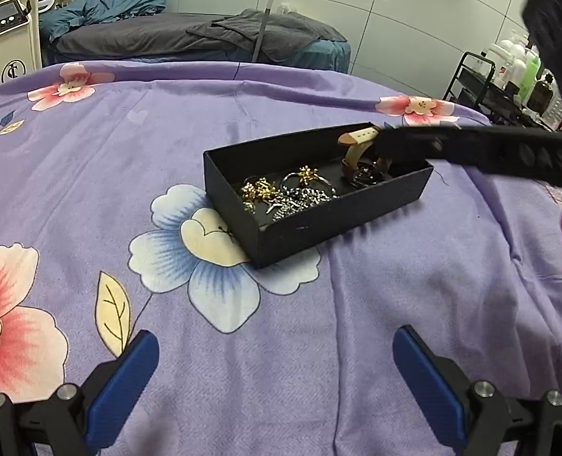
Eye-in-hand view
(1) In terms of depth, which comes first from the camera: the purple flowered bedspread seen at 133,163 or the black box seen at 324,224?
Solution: the black box
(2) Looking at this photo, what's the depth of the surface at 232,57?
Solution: around 0.774 meters
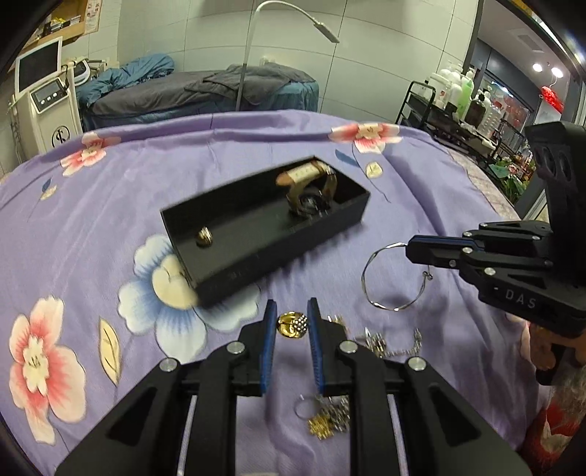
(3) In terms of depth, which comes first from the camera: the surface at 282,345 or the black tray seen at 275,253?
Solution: the surface at 282,345
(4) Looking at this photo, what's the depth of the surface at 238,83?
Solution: around 0.629 meters
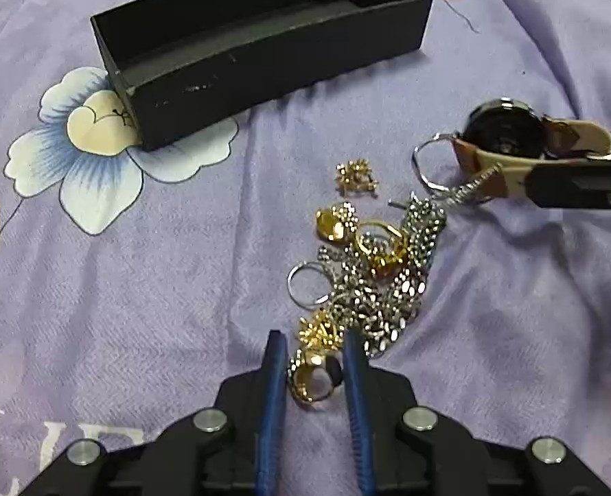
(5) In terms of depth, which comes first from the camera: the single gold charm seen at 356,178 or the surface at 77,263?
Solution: the surface at 77,263
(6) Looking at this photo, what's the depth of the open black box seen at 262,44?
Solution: around 0.189 meters
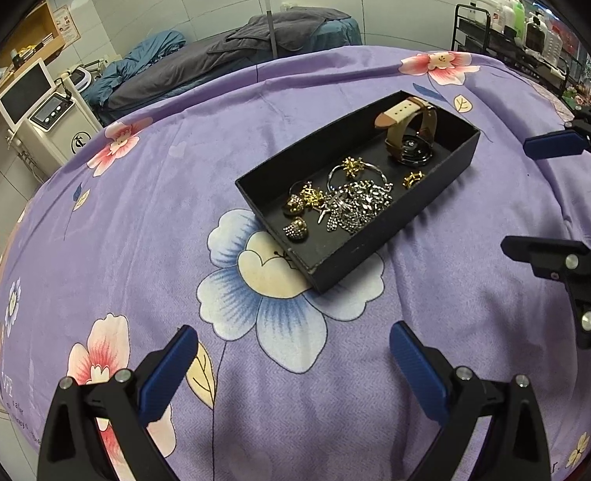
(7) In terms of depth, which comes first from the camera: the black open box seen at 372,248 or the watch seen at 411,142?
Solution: the black open box
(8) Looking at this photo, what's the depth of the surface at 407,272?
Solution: around 0.145 meters
